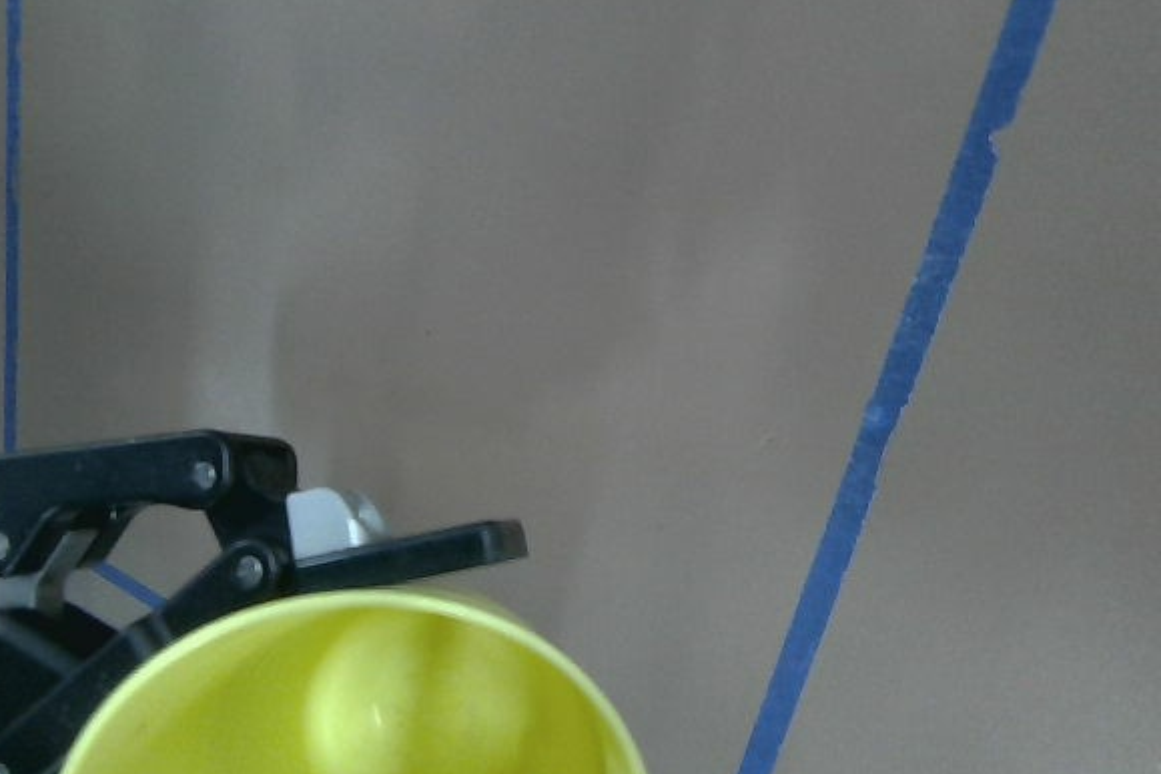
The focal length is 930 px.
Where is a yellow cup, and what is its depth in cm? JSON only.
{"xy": [347, 704], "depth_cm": 20.3}
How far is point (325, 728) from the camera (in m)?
0.202
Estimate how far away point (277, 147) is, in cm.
35.3
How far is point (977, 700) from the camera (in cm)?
26.9
